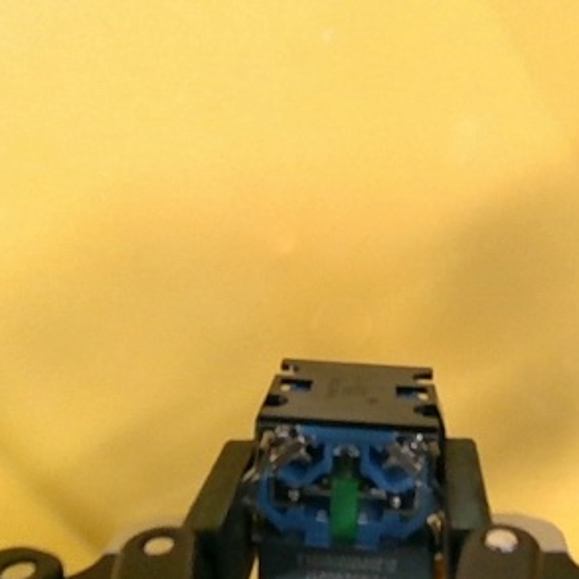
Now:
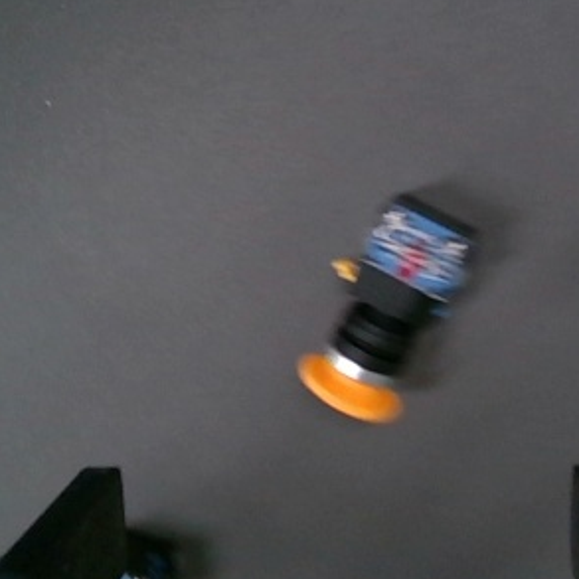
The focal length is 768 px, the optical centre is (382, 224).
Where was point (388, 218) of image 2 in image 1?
out of view
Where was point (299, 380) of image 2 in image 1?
out of view
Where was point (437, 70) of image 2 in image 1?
out of view
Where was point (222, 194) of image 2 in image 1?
out of view
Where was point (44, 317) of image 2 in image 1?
out of view
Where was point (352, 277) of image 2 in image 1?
out of view
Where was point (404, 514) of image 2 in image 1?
out of view
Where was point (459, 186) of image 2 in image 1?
out of view
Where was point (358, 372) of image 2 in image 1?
out of view
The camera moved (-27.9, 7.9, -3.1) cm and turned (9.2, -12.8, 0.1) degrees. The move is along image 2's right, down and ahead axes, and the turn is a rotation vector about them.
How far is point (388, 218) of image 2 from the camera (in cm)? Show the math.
Match in image 1: out of view, so can't triangulate
Depth by eye ≈ 26.8 cm
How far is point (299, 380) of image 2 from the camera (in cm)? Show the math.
Match in image 1: out of view, so can't triangulate
Depth by eye ≈ 30.9 cm
